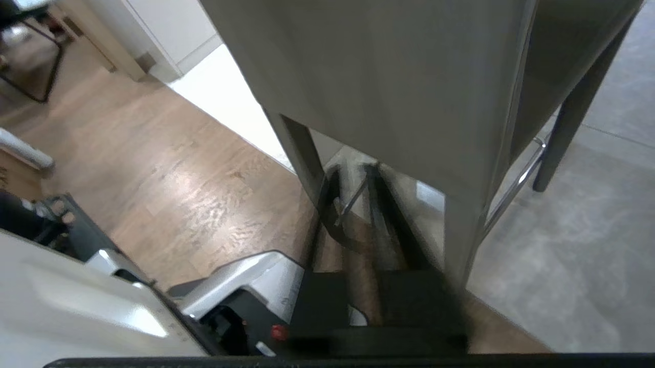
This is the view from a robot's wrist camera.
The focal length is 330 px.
Prompt: From the camera's viewpoint, is the spot at pixel (242, 86) closer in than the spot at pixel (632, 43)?
Response: Nope.

Prompt: From the camera's viewpoint, is the spot at pixel (88, 226) closer in than the spot at pixel (581, 245)?
Response: Yep.

Prompt: From the camera's viewpoint, is the spot at pixel (602, 25) closer in than the spot at pixel (292, 180)?
Response: Yep.

Prompt: Between the spot at pixel (584, 139) and the spot at pixel (602, 25), what's the distance, in inches? Number only.
Response: 25.1

